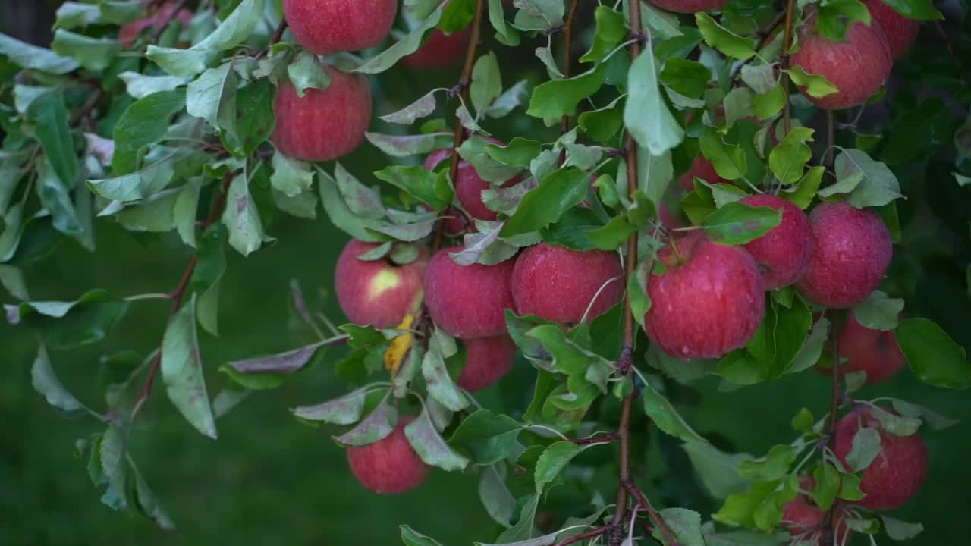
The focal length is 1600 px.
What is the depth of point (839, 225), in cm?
99.1
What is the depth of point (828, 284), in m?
0.992
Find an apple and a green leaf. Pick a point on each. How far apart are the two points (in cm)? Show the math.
Apple: at (704, 298), depth ≈ 91.7 cm
Green leaf: at (186, 370), depth ≈ 111.5 cm
Gap across the image ≈ 33.9 cm
Depth gap = 111.5 - 91.7 = 19.8 cm
Straight-line distance = sqrt(gap across the image^2 + depth gap^2) = sqrt(33.9^2 + 19.8^2) = 39.3 cm
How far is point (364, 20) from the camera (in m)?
1.052
